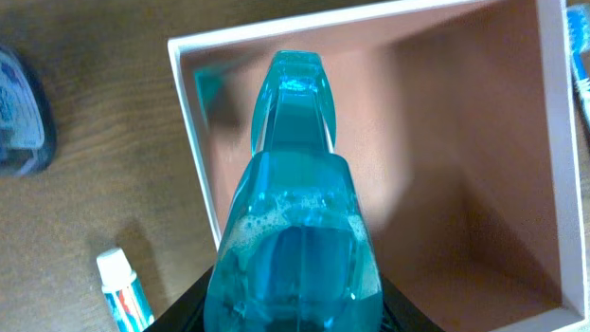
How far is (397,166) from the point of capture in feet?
0.812

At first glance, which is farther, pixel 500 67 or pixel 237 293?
pixel 500 67

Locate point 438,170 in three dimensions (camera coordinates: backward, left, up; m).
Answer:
(-0.253, -0.118, -0.004)

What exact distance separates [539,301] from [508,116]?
0.119 metres

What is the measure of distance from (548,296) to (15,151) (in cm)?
33.5

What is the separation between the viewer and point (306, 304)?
0.201ft

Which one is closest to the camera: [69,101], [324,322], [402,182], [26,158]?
[324,322]

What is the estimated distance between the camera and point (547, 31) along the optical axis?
0.160m

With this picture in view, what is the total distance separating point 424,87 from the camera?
24.5cm

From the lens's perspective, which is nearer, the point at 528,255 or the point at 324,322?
the point at 324,322

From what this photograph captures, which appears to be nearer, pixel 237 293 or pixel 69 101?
pixel 237 293

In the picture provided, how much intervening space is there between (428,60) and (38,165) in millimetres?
290

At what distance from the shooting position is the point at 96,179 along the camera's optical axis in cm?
21.6

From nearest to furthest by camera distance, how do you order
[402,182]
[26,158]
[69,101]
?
[26,158] → [69,101] → [402,182]

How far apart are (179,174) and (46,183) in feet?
0.293

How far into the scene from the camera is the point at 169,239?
0.747 ft

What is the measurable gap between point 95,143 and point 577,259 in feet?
1.025

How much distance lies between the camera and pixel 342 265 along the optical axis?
0.065 meters

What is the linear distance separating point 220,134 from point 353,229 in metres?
0.174

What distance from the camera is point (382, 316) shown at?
0.211ft

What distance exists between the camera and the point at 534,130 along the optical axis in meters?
0.183

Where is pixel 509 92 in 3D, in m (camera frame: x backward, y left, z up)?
(-0.192, -0.135, 0.046)

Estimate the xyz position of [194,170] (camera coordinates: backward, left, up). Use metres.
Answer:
(-0.226, 0.074, -0.003)
